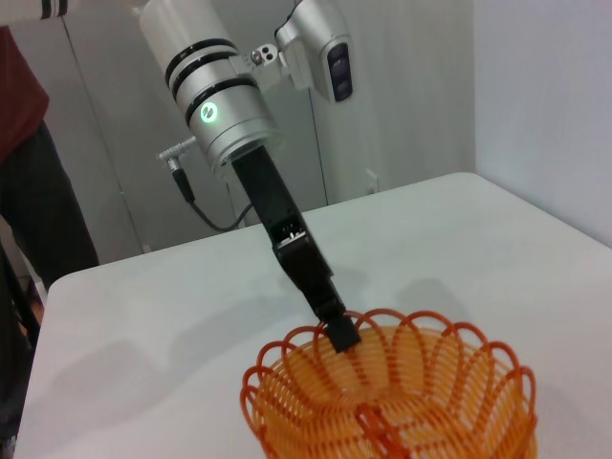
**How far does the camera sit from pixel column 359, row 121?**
154.1 cm.

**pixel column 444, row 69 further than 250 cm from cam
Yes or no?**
No.

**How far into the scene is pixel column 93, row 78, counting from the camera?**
176.7 cm.

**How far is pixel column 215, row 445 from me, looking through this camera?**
45.4 cm.

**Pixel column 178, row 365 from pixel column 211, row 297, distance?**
11.2 cm.

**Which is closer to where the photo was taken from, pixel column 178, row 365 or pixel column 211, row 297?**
Pixel column 178, row 365.

